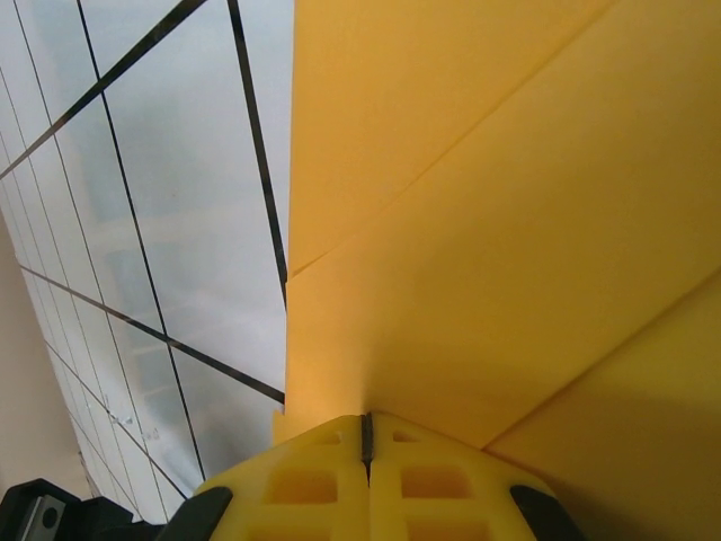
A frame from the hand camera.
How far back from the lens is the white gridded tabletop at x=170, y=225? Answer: 148 mm
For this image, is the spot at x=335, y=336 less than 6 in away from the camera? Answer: Yes
